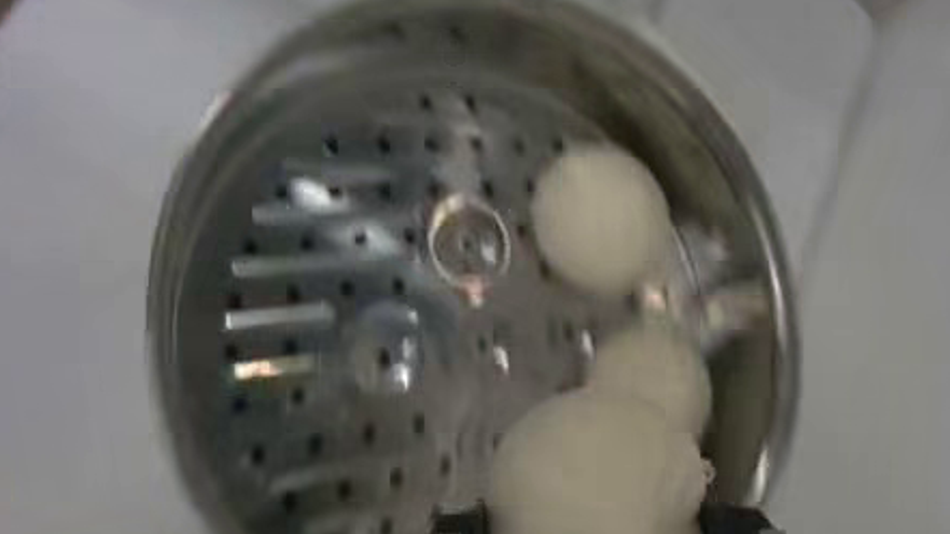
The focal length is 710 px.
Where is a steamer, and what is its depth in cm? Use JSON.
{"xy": [337, 242], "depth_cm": 33.8}
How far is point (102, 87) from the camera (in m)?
0.42
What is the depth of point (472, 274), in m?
0.37
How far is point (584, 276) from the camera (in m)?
0.34
